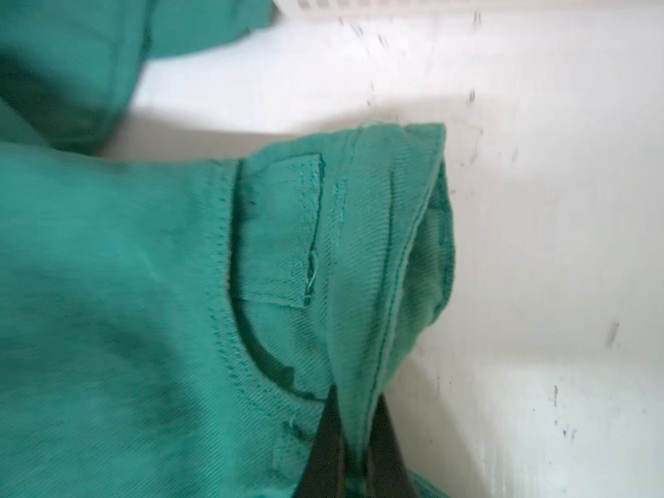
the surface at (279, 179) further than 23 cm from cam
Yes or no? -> No.
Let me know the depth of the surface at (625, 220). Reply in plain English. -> The surface at (625, 220) is at a depth of 14.2 cm.
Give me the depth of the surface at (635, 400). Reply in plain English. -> The distance between the lens and the surface at (635, 400) is 13.5 cm.
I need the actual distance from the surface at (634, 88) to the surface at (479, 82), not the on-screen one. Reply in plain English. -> The distance from the surface at (634, 88) to the surface at (479, 82) is 9.0 cm.
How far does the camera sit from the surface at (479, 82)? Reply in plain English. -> In this image, the depth of the surface at (479, 82) is roughly 15.3 cm.
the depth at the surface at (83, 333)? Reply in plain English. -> Along the camera's viewing axis, the surface at (83, 333) is 10.8 cm out.
